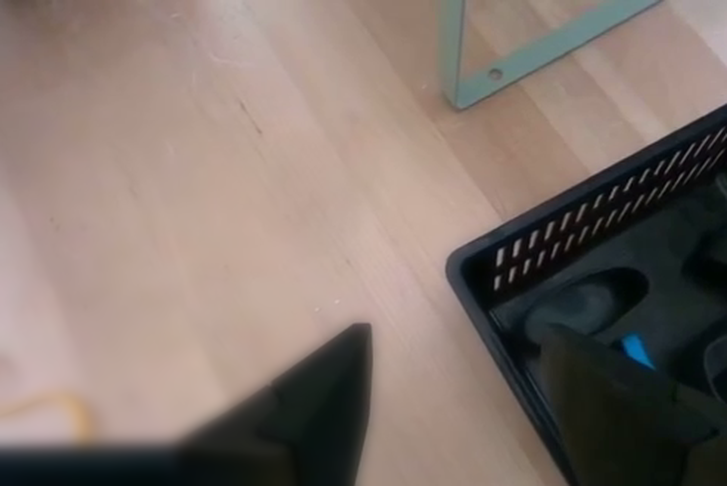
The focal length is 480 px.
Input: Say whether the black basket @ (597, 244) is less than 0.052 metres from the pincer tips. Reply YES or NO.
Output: NO.
